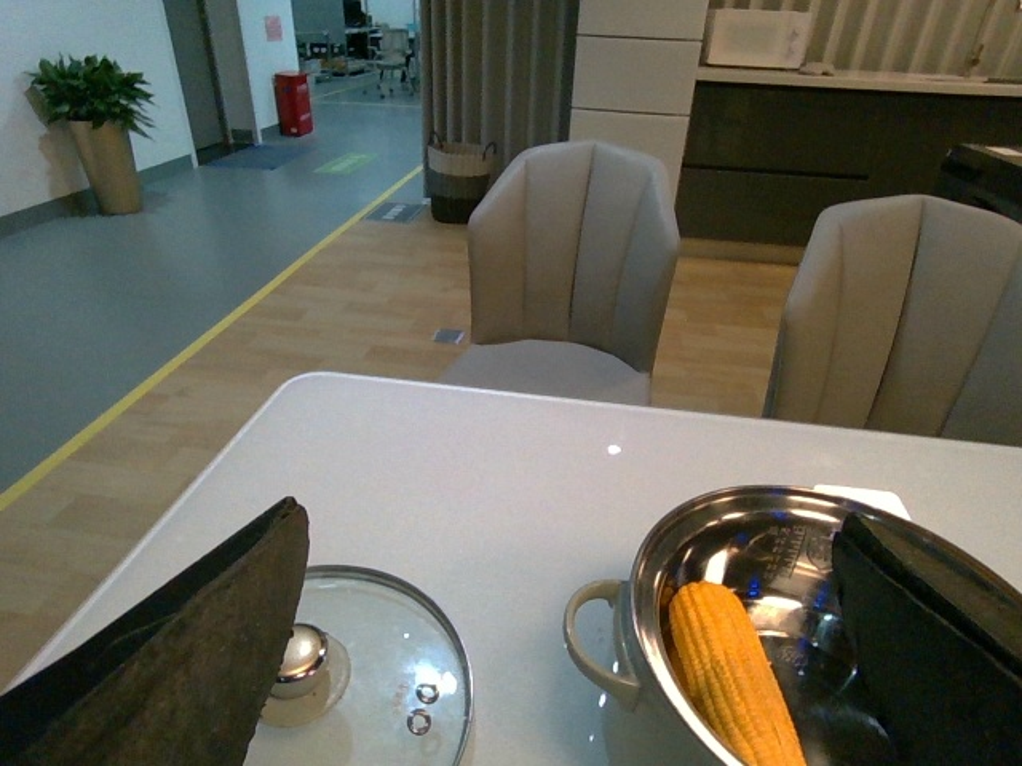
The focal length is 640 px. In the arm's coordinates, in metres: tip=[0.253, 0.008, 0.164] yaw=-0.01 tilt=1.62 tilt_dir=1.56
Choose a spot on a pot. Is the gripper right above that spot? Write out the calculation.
Pot: at (639, 702)
Spot straight below the gripper: below the image
Gap right in the image ≈ 0.070 m
Gap up in the image ≈ 0.145 m
Image right, in the arm's axes = (cos(yaw), sin(yaw)) = (cos(-0.01), sin(-0.01)) = (1.000, -0.010)
Image up, in the arm's axes = (-sin(yaw), cos(yaw)) = (0.010, 1.000)
Move = gap right · image right + gap up · image up = 0.070 · (1.000, -0.010) + 0.145 · (0.010, 1.000) = (0.071, 0.144) m
Goal = tip + move = (0.253, 0.008) + (0.071, 0.144) = (0.324, 0.152) m
Distance to move = √(0.071² + 0.144²) = 0.161 m
Lined up (within 0.02 m)? 0.161 ≥ 0.02, so no
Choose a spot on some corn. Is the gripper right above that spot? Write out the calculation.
Corn: at (733, 674)
Spot straight below the gripper: below the image
Gap right in the image ≈ 0.126 m
Gap up in the image ≈ 0.164 m
Image right, in the arm's axes = (cos(yaw), sin(yaw)) = (cos(-0.01), sin(-0.01)) = (1.000, -0.010)
Image up, in the arm's axes = (-sin(yaw), cos(yaw)) = (0.010, 1.000)
Move = gap right · image right + gap up · image up = 0.126 · (1.000, -0.010) + 0.164 · (0.010, 1.000) = (0.128, 0.163) m
Goal = tip + move = (0.253, 0.008) + (0.128, 0.163) = (0.381, 0.171) m
Distance to move = √(0.128² + 0.163²) = 0.207 m
Lined up (within 0.02 m)? 0.207 ≥ 0.02, so no
